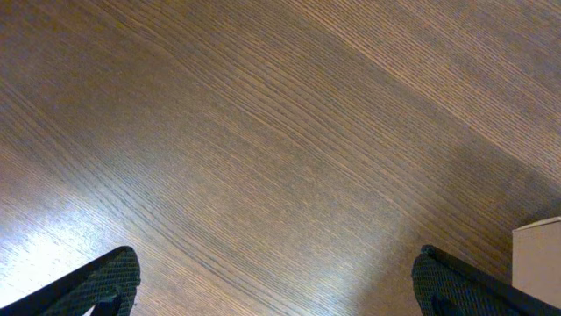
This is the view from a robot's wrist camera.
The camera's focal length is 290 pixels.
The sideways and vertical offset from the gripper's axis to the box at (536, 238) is 21.6 centimeters right and 9.3 centimeters down.
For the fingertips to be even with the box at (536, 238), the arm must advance 11.4 centimeters.
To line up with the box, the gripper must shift right.
